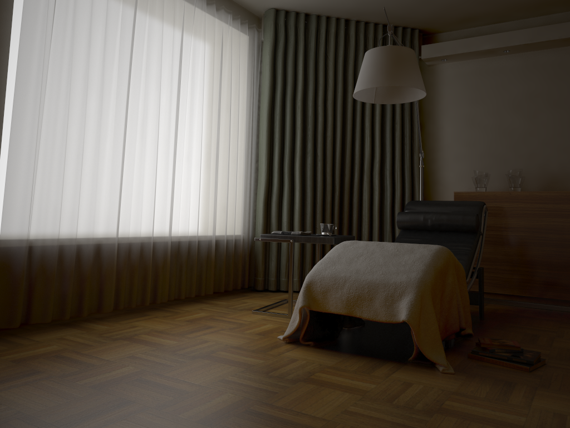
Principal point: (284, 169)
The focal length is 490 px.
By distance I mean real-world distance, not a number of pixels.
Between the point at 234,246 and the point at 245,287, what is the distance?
0.40 m

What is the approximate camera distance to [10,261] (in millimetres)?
2475

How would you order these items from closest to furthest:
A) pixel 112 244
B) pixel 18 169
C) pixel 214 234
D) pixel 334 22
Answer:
pixel 18 169 < pixel 112 244 < pixel 214 234 < pixel 334 22

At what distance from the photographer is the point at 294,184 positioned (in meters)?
4.30

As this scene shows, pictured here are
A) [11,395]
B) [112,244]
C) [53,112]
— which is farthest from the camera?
[112,244]

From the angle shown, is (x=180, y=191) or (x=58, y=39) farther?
(x=180, y=191)

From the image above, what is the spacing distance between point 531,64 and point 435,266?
9.32ft

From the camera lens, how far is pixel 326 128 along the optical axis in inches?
174

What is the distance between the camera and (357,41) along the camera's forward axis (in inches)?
180

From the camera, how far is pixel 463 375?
2047 millimetres

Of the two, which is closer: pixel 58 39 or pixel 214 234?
pixel 58 39

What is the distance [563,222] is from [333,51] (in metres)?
2.35

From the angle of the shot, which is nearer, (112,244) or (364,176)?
(112,244)

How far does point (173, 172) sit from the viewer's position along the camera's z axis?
343 cm

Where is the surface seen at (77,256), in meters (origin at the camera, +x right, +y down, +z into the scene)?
(-1.19, 0.49, 2.81)

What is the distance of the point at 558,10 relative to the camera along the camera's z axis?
166 inches

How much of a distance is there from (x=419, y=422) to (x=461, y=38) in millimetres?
3965

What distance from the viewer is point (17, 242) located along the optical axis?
2.50 m

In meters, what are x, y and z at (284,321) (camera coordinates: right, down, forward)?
(0.00, 0.93, 3.02)

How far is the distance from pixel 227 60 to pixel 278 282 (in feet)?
6.28

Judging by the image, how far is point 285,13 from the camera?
14.4 feet

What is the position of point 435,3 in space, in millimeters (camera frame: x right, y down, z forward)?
(1275, -1404, 4162)

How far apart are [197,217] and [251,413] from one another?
214 centimetres
